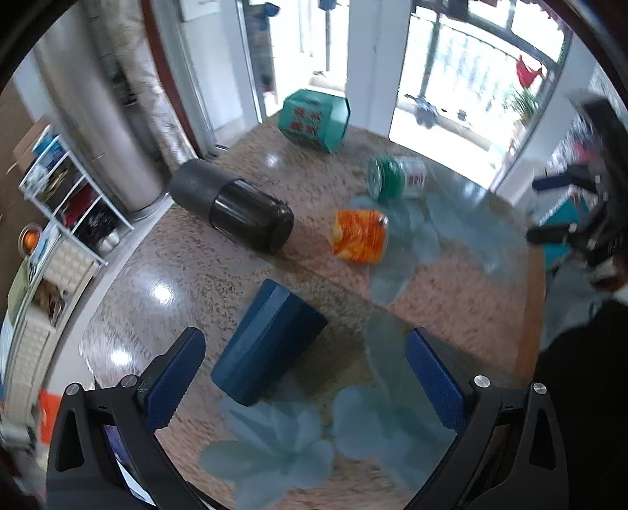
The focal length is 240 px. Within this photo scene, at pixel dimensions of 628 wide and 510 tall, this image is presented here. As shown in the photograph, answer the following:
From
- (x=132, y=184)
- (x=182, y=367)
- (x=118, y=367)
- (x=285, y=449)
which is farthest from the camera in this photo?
(x=132, y=184)

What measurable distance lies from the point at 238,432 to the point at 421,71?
8.672ft

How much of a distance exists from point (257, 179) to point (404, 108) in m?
2.189

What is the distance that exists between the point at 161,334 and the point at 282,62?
7.095 feet

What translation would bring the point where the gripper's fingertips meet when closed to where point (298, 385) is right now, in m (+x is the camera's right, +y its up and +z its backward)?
(-0.012, -0.103, -0.111)

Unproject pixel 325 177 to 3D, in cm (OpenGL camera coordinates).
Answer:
(2.6, 13.5, -37.4)

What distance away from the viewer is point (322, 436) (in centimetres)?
21.4

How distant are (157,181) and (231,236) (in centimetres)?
147.5

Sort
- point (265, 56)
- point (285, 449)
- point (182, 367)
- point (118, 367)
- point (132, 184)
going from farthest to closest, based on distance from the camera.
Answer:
point (265, 56) → point (132, 184) → point (118, 367) → point (285, 449) → point (182, 367)

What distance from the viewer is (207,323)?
274 mm

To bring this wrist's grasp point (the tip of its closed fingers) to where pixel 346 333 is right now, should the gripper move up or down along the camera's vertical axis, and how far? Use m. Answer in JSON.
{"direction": "down", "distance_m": 0.048}

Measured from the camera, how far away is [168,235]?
0.334 m

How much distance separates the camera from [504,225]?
33.2 cm

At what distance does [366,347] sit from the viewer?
25.9 centimetres

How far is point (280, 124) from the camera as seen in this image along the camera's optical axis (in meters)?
0.362

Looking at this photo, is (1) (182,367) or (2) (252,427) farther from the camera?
(2) (252,427)

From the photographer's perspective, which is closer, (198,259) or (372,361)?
(372,361)

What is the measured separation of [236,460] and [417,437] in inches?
8.34

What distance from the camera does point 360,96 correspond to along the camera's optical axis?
2.132ft

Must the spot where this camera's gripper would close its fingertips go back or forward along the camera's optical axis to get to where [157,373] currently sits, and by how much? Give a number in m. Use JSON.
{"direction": "back", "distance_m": 0.062}

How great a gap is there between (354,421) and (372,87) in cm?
83.5

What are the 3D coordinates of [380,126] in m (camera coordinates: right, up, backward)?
(0.246, 0.466, -0.720)

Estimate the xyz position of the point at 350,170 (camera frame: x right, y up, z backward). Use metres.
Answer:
(0.070, 0.153, -0.383)

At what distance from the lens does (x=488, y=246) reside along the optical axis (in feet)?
1.027

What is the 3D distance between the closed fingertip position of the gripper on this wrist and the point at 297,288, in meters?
0.163

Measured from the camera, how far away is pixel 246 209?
265 millimetres

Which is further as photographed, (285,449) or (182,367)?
(285,449)
